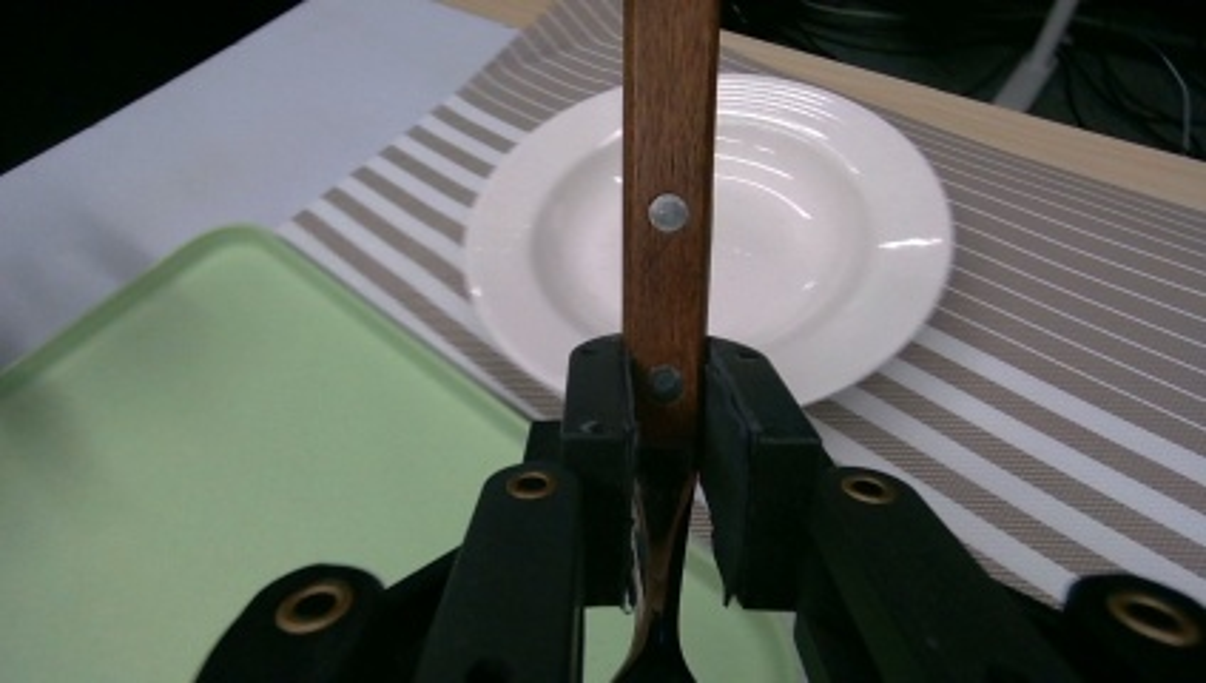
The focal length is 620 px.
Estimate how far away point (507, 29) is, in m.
0.462
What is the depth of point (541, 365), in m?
0.241
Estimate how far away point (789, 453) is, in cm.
7.1
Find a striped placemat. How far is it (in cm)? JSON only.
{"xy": [1031, 414], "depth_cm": 23.8}
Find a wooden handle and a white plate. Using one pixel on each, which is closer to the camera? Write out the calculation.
Wooden handle: pixel (681, 106), depth ≈ 8.2 cm
White plate: pixel (831, 237), depth ≈ 28.2 cm
Depths: 8.2 < 28.2
Answer: wooden handle
